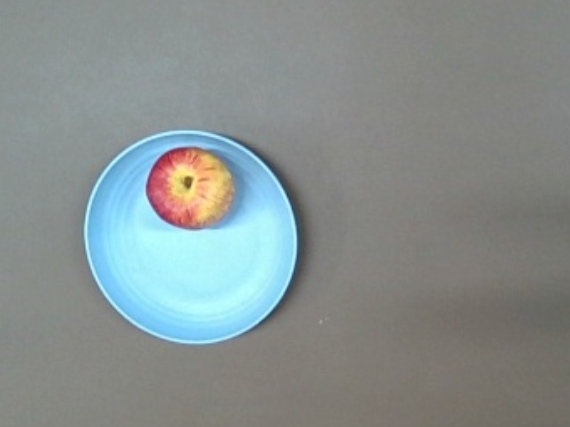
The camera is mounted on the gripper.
[request] Quick check: width of the apple near (190, 181)?
[reply] 73 millimetres
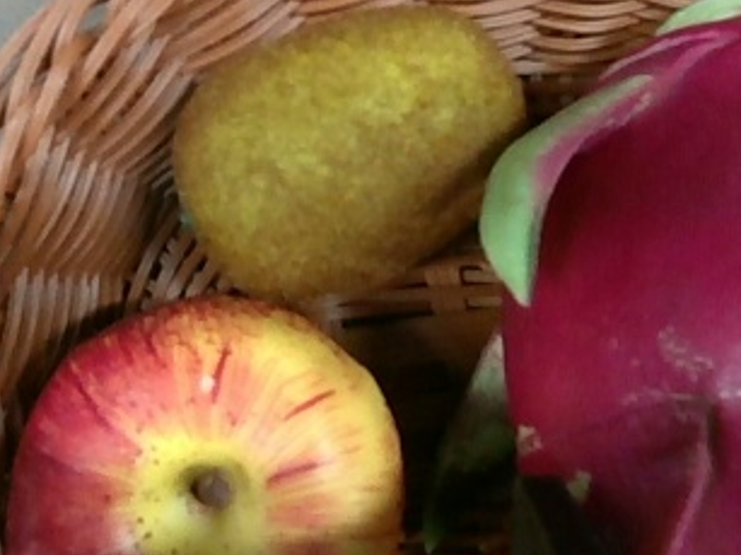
[request] Quick check: width of the yellow-green fruit near (334, 150)?
[reply] 65 millimetres
